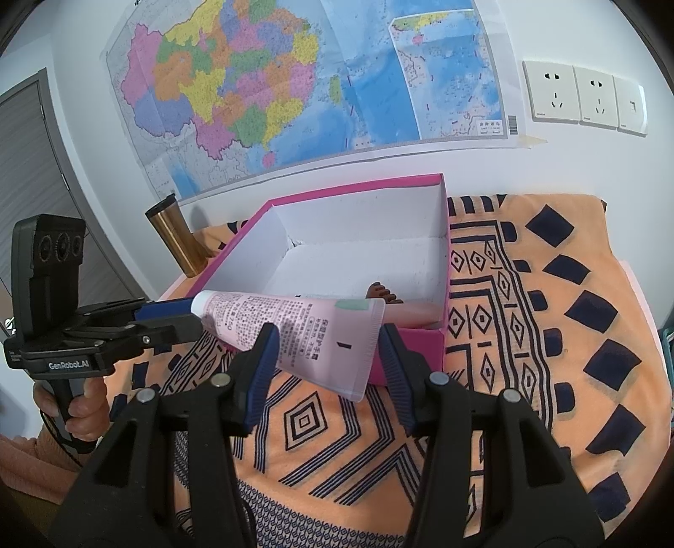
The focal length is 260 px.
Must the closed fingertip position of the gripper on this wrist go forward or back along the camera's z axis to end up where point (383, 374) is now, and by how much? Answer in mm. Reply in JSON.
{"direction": "forward", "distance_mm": 83}

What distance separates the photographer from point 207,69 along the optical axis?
352 mm

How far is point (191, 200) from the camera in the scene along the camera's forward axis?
62.0cm

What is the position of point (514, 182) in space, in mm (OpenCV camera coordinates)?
(276, -121, 294)

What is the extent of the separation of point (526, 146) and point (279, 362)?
392 millimetres

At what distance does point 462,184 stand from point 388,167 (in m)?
0.117

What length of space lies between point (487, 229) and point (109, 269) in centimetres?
161.7

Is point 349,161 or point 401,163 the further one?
point 349,161

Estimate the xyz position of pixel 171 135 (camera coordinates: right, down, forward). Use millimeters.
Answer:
(-382, -318, 495)

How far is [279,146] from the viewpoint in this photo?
1.379 feet

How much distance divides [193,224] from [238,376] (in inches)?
28.75

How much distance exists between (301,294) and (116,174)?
952mm

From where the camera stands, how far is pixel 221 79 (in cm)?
36.2

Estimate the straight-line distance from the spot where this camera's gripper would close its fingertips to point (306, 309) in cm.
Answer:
1.9

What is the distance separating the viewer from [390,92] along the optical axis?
0.969 feet

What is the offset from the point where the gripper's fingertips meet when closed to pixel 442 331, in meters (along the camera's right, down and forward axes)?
(0.070, 0.004, 0.017)

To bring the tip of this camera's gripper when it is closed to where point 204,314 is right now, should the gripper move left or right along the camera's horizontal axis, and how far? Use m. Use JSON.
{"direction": "left", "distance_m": 0.091}

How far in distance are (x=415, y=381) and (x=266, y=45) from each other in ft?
1.523

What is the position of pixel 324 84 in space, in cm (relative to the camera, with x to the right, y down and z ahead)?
(-0.4, -26.9, 31.9)

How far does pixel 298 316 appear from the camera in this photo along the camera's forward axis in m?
0.134

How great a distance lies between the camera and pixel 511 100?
0.735 feet

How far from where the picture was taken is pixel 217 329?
0.162 metres

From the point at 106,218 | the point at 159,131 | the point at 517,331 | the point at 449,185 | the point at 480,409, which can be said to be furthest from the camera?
the point at 106,218

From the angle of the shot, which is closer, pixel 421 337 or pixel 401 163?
pixel 421 337

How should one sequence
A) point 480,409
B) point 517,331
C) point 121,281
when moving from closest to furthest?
point 480,409
point 517,331
point 121,281

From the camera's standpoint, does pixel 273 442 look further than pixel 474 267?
No

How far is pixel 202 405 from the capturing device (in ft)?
0.205
